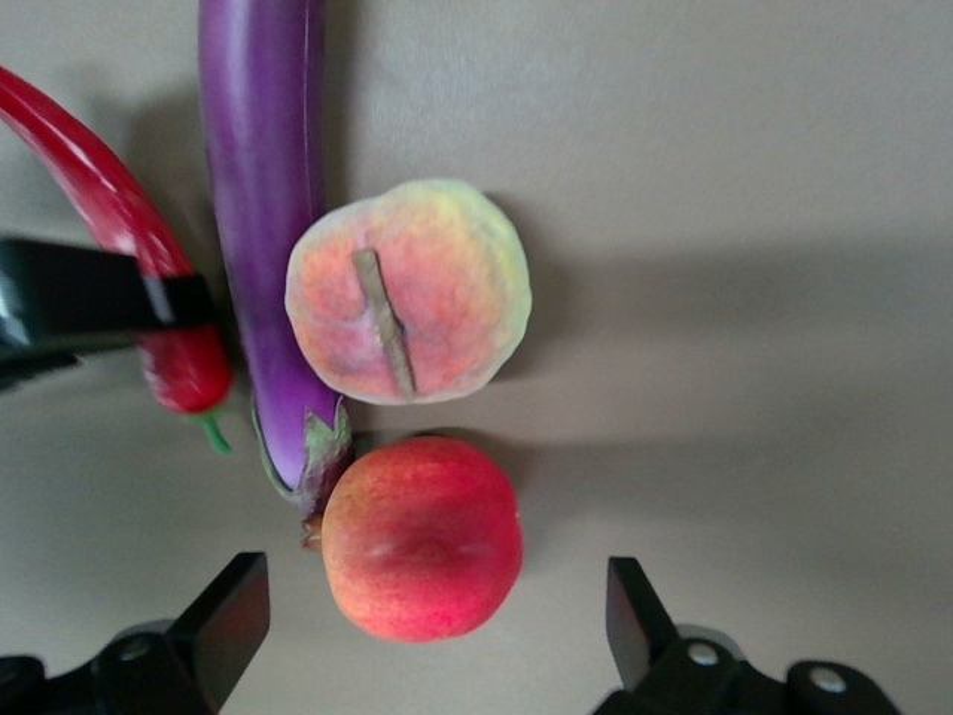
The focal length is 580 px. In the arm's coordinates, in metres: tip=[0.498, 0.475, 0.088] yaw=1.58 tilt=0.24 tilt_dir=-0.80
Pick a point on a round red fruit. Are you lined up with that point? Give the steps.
Round red fruit: at (423, 538)
Where the gripper would land: (471, 490)
Gap right in the image: about -0.014 m
Gap up in the image: about -0.010 m
Image right, in the arm's axes = (cos(yaw), sin(yaw)) = (cos(1.58), sin(1.58)) = (-0.009, 1.000)
Image up, in the arm's axes = (-sin(yaw), cos(yaw)) = (-1.000, -0.009)
Move = gap right * image right + gap up * image up = -0.014 * (-0.009, 1.000) + (-0.010) * (-1.000, -0.009) = (0.010, -0.014) m
Target = tip + move = (0.498, 0.475) + (0.010, -0.014) = (0.508, 0.461) m
Length of the move = sqrt(0.010^2 + (-0.014)^2) = 0.017 m
Lined up (within 0.02 m)? 0.017 < 0.02, so yes
